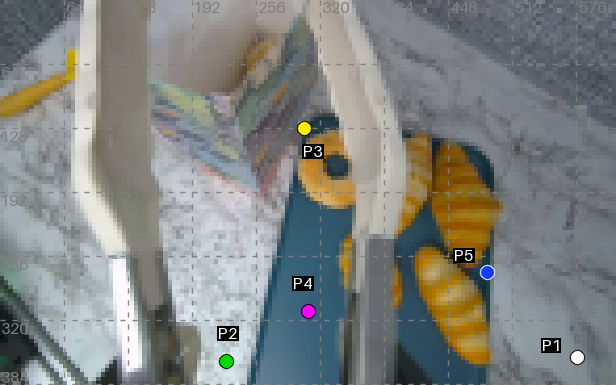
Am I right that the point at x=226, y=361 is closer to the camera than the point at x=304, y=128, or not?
yes

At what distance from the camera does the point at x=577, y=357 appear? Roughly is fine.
Looks like 42 cm.

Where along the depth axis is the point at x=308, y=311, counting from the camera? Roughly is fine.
About 39 cm from the camera.

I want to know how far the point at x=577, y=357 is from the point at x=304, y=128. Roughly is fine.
I get 43 cm.

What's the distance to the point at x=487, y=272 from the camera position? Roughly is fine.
It's 42 cm away.

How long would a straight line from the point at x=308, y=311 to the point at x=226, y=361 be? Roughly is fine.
approx 12 cm

